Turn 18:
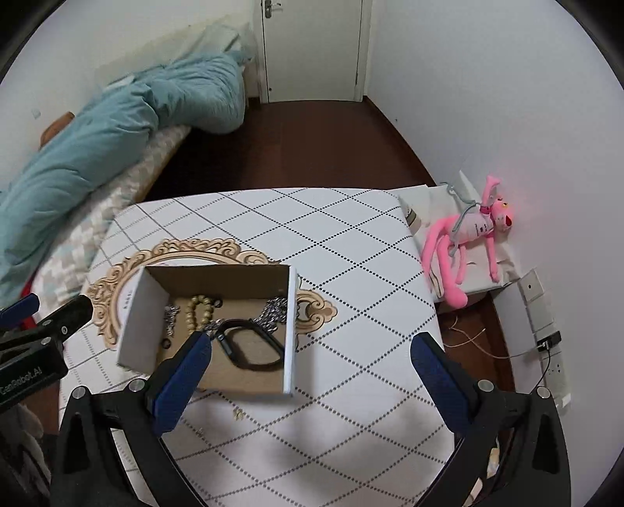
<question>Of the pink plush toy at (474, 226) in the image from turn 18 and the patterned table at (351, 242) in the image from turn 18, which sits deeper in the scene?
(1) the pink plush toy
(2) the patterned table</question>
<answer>1</answer>
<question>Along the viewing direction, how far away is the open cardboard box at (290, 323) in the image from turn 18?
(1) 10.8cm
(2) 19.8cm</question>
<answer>2</answer>
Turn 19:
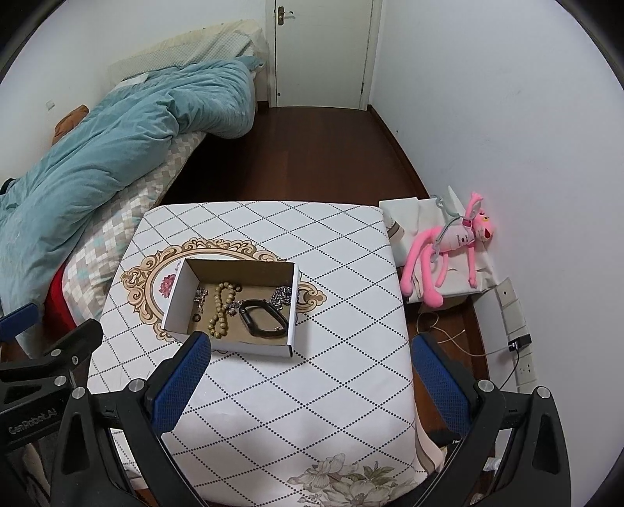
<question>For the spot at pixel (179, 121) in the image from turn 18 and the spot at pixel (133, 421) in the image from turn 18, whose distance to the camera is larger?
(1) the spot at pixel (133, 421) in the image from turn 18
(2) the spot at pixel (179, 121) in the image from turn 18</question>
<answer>2</answer>
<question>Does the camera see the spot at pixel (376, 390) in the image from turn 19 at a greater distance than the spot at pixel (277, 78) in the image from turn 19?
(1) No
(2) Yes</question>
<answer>1</answer>
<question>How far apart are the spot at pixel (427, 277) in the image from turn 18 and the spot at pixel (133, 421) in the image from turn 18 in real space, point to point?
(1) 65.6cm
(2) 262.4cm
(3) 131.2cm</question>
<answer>1</answer>
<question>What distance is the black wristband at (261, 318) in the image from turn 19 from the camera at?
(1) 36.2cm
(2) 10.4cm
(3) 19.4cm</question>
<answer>1</answer>
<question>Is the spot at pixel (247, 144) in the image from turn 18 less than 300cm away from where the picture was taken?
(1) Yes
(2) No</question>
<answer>1</answer>
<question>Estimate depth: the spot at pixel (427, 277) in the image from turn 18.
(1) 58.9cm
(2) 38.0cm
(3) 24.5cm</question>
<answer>1</answer>
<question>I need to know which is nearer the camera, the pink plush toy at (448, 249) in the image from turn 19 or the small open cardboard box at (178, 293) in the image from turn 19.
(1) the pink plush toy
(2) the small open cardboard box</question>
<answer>2</answer>
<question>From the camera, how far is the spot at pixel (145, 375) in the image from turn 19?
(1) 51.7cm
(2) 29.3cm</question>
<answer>2</answer>
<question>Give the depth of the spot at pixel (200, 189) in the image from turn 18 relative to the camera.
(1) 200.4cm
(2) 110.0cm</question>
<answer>2</answer>
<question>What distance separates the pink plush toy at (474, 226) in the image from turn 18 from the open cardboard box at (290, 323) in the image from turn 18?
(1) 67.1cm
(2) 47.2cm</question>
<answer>1</answer>
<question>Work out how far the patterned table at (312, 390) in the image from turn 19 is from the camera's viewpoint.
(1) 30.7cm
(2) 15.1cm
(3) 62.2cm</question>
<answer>1</answer>
